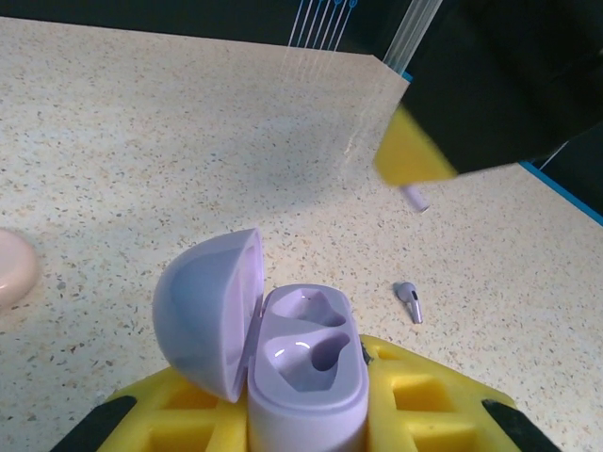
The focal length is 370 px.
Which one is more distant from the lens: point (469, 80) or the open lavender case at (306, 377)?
point (469, 80)
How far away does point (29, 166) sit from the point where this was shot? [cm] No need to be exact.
25 cm
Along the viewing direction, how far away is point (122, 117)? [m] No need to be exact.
0.33 m
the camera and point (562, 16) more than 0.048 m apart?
yes
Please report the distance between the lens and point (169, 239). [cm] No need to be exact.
25 cm
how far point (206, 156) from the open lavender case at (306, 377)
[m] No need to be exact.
0.29 m
